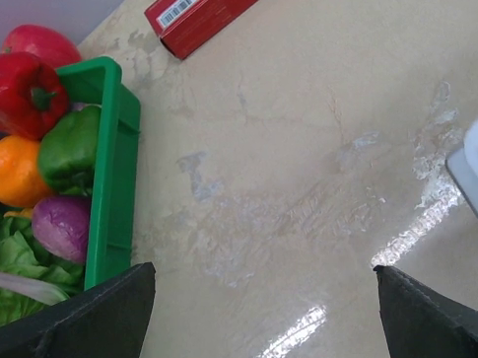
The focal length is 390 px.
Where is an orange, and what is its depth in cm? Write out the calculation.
Position in the image: (10, 173)
Edges: (3, 138), (24, 207)
Size in pixels = √((24 − 3)² + (207 − 138)²) = 72 px
Real size ≈ 7.4 cm
Depth = focal length × real size ÷ size in pixels = 390 × 7.4 ÷ 72 = 40.1 cm
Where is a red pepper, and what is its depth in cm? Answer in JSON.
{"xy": [19, 90], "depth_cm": 34.3}
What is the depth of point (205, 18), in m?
0.399
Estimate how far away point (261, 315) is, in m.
0.335
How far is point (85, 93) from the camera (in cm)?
40.9
